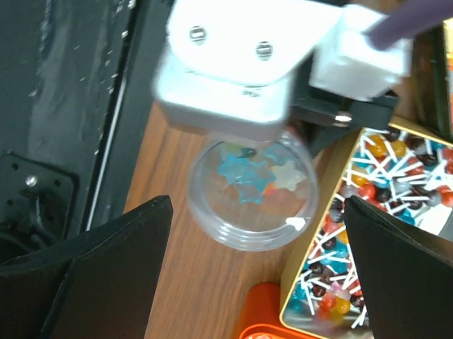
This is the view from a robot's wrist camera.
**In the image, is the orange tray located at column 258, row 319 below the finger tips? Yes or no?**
Yes.

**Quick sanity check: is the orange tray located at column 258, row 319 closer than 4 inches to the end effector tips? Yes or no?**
No.

